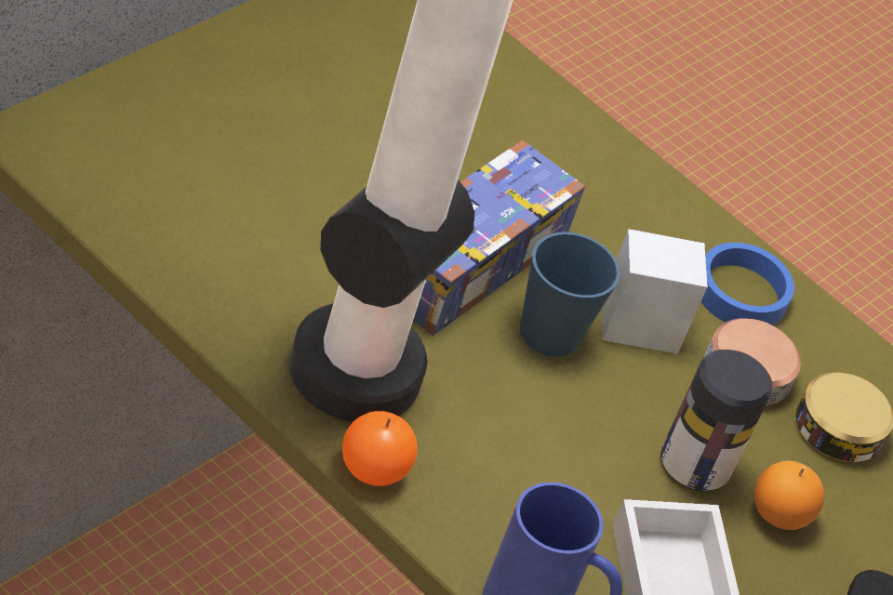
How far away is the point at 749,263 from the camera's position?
2347 mm

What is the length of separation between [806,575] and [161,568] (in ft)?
3.597

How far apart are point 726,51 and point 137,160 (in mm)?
1858

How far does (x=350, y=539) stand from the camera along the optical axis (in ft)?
10.062

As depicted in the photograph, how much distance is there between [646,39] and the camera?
154.14 inches

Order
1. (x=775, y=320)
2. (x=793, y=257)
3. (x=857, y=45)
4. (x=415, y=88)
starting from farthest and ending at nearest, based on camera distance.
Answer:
1. (x=857, y=45)
2. (x=793, y=257)
3. (x=775, y=320)
4. (x=415, y=88)

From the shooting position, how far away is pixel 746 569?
208.7 centimetres

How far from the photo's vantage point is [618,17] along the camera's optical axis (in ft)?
12.920

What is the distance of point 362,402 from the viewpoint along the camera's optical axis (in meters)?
2.076

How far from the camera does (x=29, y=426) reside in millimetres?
2699

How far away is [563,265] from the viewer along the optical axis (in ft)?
7.256

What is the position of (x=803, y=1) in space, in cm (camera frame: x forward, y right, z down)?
(408.5, 60.1, -49.9)

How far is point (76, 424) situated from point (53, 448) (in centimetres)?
3.8

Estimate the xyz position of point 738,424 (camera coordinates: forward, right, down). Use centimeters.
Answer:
(206.9, 24.9, 10.8)

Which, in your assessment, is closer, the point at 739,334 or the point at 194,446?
the point at 739,334

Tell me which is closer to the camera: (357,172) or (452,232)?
(452,232)

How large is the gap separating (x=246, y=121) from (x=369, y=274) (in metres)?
0.402

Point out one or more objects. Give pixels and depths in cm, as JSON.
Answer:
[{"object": "can", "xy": [715, 419], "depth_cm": 206.8}]
